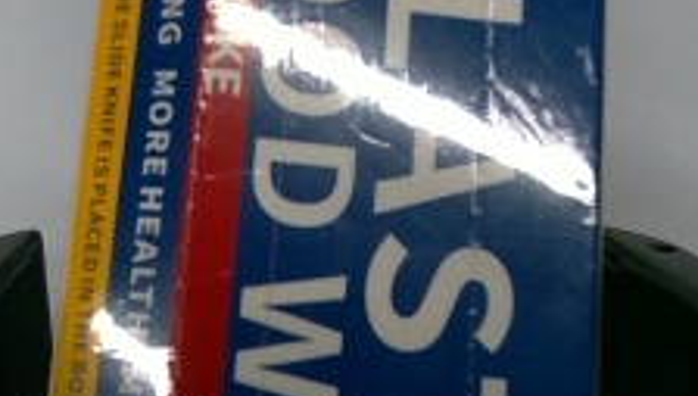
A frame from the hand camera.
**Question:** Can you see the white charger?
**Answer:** no

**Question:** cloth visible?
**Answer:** no

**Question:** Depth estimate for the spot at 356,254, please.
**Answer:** 6.7 cm

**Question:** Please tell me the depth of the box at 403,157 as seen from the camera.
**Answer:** 6.9 cm

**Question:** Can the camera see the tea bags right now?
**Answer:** no

